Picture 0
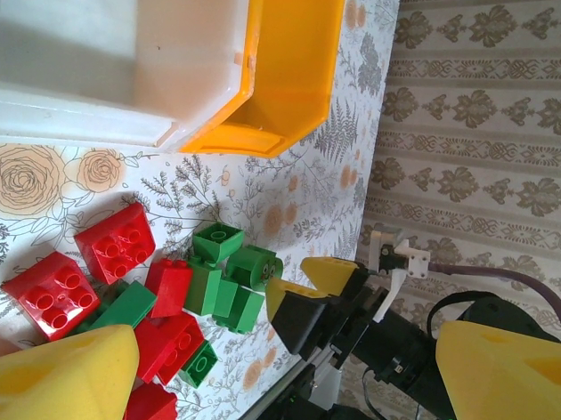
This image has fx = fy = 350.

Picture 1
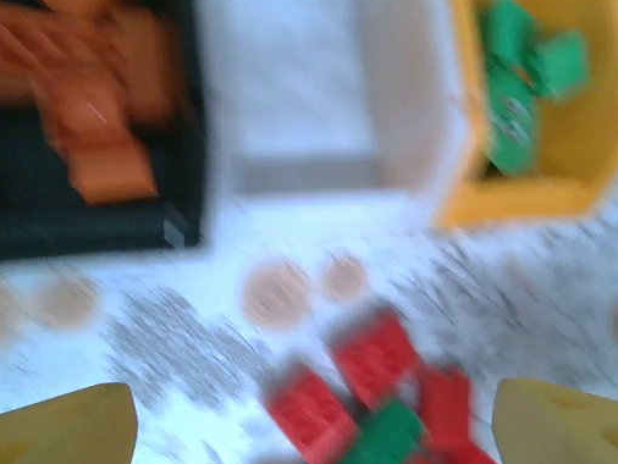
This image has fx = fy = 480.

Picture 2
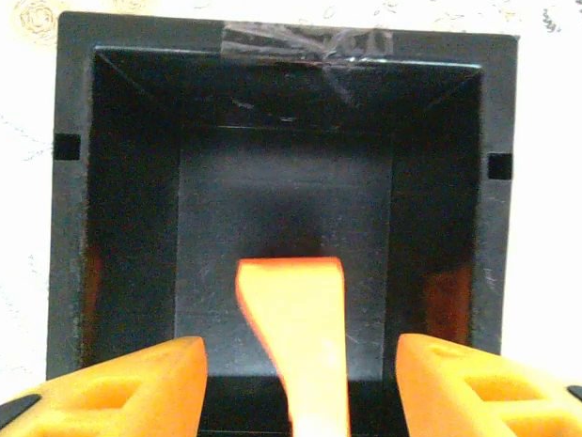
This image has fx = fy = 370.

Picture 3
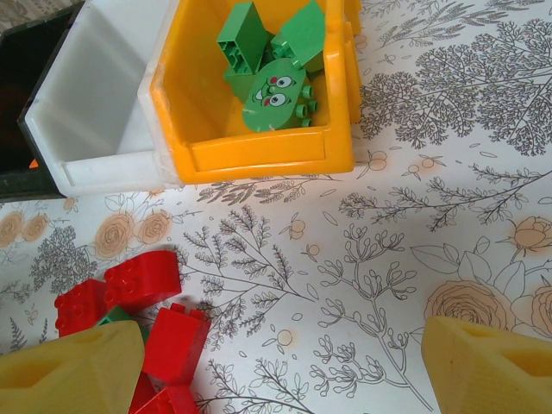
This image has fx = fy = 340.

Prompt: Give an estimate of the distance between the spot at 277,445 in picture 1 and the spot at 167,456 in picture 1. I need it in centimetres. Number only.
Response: 5.7

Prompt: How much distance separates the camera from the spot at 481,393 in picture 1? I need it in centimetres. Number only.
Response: 29.5

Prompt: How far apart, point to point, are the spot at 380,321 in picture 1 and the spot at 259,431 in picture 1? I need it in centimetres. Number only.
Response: 8.8

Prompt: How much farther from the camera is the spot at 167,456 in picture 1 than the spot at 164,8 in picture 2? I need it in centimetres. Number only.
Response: 6.6

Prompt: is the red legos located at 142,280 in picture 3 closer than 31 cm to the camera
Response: yes

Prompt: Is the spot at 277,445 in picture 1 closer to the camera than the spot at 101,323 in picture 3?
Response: no

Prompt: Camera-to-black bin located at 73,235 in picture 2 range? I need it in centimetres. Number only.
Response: 10.0

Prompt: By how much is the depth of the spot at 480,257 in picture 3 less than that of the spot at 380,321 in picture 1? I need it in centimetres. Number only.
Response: 9.5

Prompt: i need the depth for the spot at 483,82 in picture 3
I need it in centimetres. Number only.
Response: 21.8

